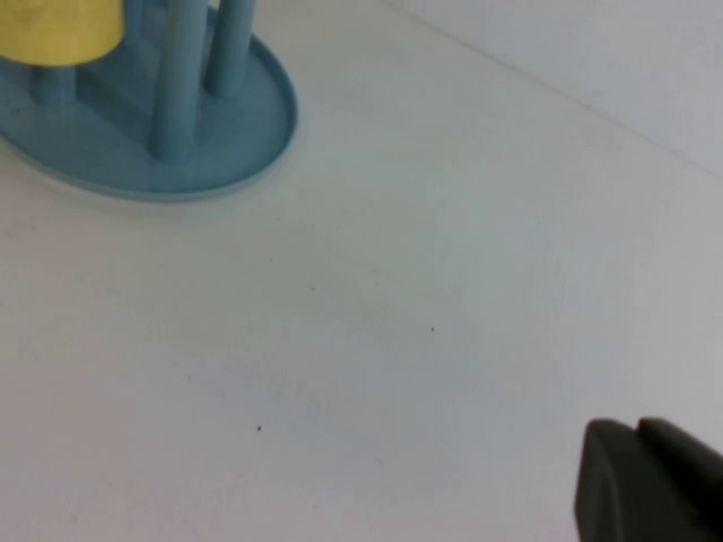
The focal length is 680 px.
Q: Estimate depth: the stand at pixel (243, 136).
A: About 42.9 centimetres
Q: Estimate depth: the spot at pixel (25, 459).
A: About 28.3 centimetres
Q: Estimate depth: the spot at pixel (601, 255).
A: About 47.7 centimetres
